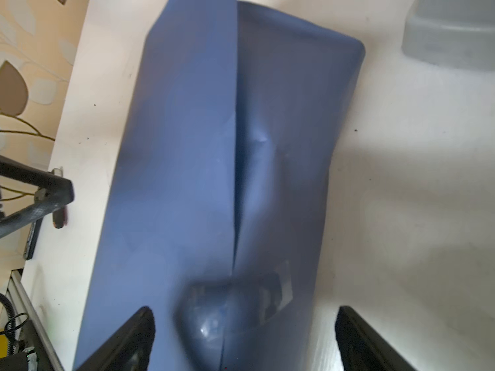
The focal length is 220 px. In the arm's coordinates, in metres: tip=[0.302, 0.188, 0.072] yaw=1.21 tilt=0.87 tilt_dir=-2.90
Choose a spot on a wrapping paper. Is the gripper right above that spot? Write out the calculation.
Wrapping paper: pixel (208, 84)
Where the gripper would land: (296, 295)
Gap right in the image: about -0.005 m
Gap up in the image: about 0.096 m
Image right, in the arm's axes = (cos(yaw), sin(yaw)) = (cos(1.21), sin(1.21)) = (0.353, 0.936)
Image up, in the arm's axes = (-sin(yaw), cos(yaw)) = (-0.936, 0.353)
Move = gap right * image right + gap up * image up = -0.005 * (0.353, 0.936) + 0.096 * (-0.936, 0.353) = (-0.092, 0.029) m
Goal = tip + move = (0.302, 0.188) + (-0.092, 0.029) = (0.210, 0.217) m
Distance to move = sqrt((-0.092)^2 + 0.029^2) = 0.096 m
Lined up (within 0.02 m)? 0.096 >= 0.02, so no
